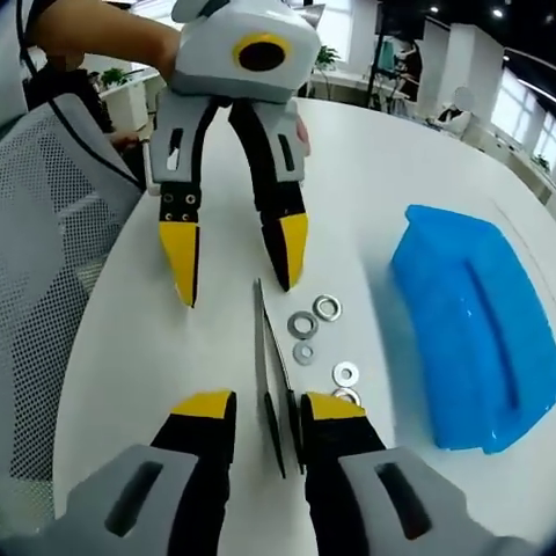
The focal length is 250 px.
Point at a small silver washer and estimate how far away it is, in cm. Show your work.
Pixel: (304, 315)
Edges: (292, 335), (312, 315)
Size in pixels = √((312 - 292)² + (335 - 315)²) = 28 px
True size ≈ 1.8 cm
Depth = focal length × true size / size in pixels = 250 × 1.8 / 28 = 16.1 cm
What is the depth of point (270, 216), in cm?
15.3
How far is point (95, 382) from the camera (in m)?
0.117
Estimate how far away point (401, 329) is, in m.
0.152
